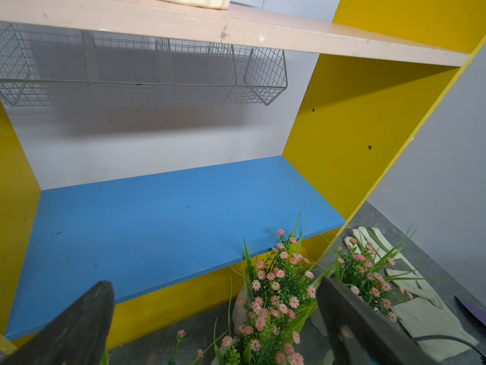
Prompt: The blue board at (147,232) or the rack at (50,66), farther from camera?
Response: rack

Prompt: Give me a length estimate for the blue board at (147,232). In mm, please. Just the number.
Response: 484

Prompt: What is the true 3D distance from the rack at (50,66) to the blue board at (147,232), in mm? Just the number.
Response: 356

